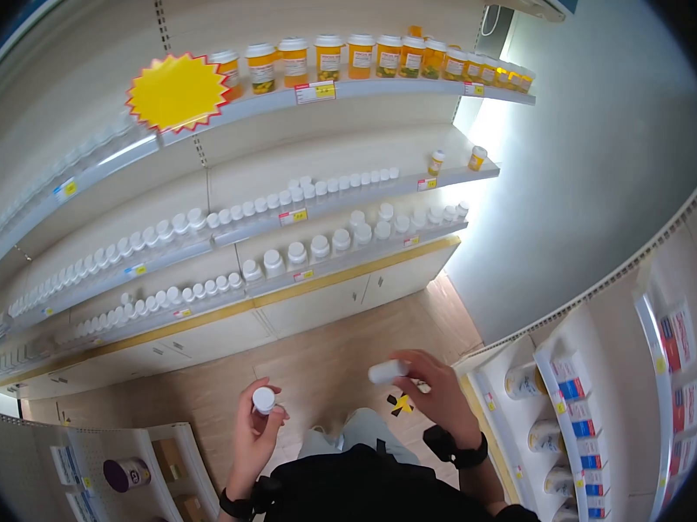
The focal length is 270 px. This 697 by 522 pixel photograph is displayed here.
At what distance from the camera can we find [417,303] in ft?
5.00

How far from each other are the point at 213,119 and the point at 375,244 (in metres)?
0.68

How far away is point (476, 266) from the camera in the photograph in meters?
1.59

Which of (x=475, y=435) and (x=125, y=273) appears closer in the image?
(x=475, y=435)

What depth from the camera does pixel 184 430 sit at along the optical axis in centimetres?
93.0

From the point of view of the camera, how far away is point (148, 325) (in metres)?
0.73

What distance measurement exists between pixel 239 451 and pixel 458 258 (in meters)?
1.57

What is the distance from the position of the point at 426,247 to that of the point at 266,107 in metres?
0.87

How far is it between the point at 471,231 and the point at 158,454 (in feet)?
6.34

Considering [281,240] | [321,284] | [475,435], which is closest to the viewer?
[475,435]

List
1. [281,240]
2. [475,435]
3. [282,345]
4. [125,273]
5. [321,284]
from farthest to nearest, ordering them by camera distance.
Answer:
1. [282,345]
2. [321,284]
3. [281,240]
4. [125,273]
5. [475,435]

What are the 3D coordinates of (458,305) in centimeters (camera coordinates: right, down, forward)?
(69.8, 27.9, 158.0)

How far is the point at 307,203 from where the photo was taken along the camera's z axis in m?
0.60

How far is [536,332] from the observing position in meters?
0.80

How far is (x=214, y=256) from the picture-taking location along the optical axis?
0.84m

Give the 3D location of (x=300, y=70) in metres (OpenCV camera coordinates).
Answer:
(-0.069, -0.293, 0.328)

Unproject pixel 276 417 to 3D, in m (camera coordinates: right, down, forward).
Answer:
(-0.088, 0.196, 0.286)

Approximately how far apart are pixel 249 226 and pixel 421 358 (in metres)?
0.46

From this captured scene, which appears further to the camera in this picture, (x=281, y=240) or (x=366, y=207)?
(x=366, y=207)

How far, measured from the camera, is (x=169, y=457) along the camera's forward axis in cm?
72.7

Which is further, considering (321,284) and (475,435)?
(321,284)

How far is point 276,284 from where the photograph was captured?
2.808ft

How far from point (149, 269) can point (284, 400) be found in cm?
101.8
